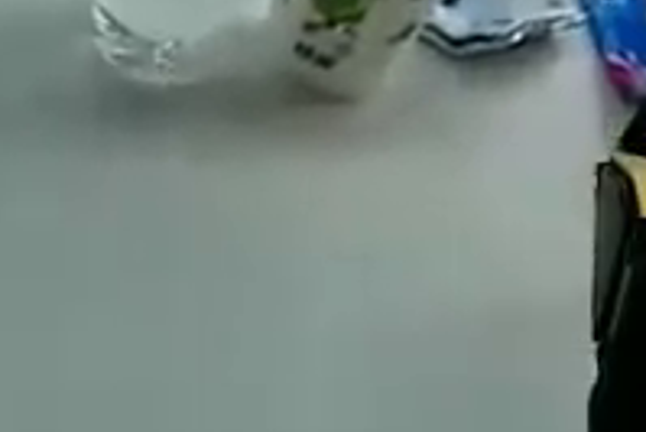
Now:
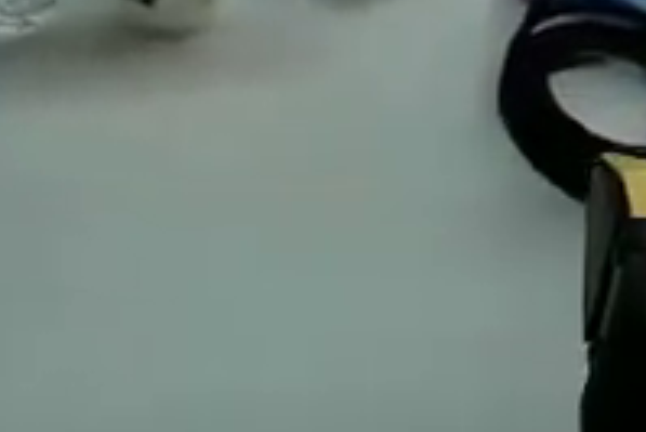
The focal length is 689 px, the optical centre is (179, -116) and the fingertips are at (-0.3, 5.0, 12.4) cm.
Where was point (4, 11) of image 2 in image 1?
[167, 52]
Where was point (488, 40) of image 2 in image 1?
[597, 138]
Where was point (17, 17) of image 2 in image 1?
[175, 61]
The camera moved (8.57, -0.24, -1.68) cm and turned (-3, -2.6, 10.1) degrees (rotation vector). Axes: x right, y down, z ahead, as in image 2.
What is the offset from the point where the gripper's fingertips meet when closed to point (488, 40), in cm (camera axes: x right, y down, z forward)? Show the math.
Same point in image 1: (597, 138)
Lens distortion: too large to triangulate
Estimated depth ≈ 26.7 cm
Right of the camera ≈ 13.2 cm
Down from the camera ≈ 6.6 cm
From the fingertips = (right, down, depth) − fingertips = (13.2, 6.6, 26.7) − (-0.3, 5.0, 12.4) = (13.5, 1.6, 14.3) cm
Would the fingertips close on that exact spot? no
